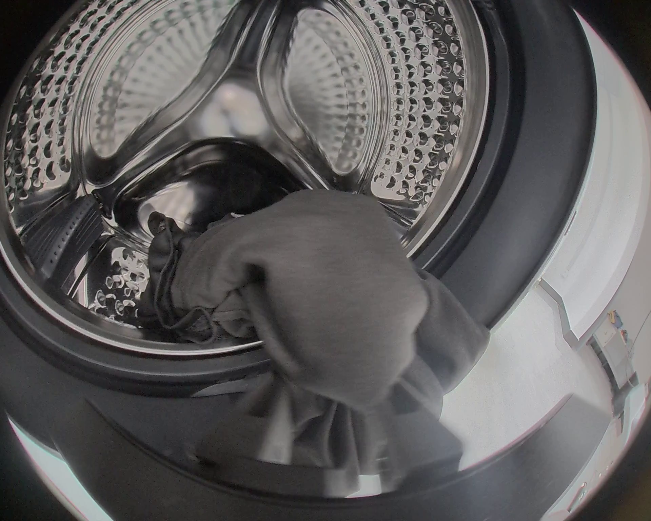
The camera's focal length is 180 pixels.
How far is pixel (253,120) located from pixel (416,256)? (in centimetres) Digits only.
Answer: 24.0
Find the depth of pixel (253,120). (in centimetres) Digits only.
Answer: 17.6
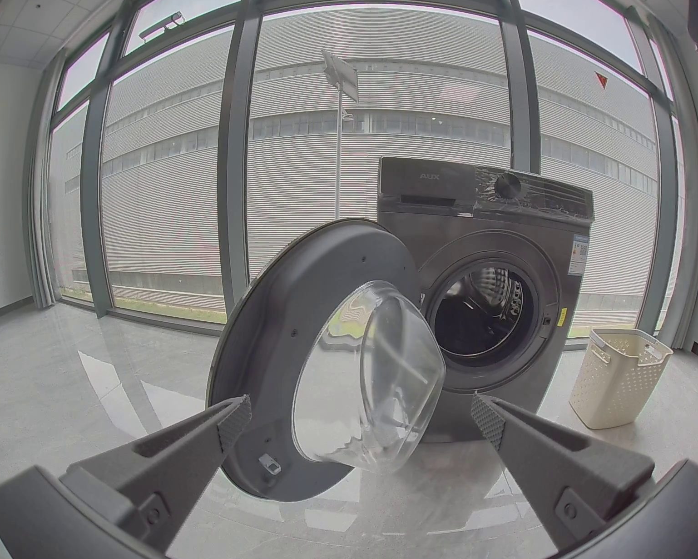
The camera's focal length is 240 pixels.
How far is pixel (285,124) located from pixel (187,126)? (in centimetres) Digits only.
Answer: 64.8
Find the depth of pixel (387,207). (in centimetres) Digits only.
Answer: 49.3
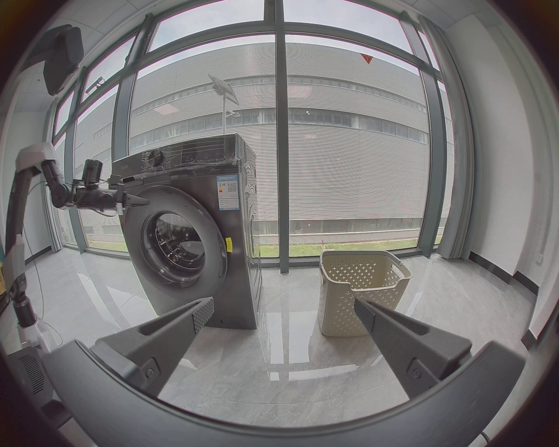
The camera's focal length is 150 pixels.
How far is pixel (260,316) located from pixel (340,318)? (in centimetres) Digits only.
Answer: 41.6
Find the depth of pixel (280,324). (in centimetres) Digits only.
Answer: 67.9
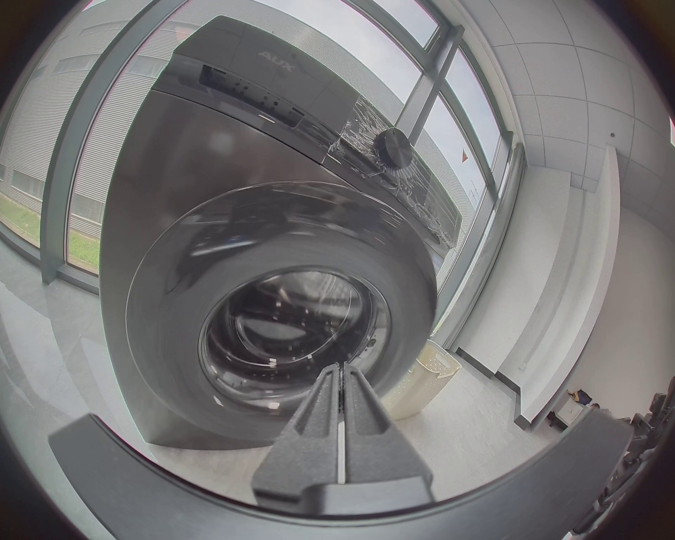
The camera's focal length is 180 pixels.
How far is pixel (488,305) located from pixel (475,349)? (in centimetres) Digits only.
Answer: 56.6
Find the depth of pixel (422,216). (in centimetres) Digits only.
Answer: 29.3
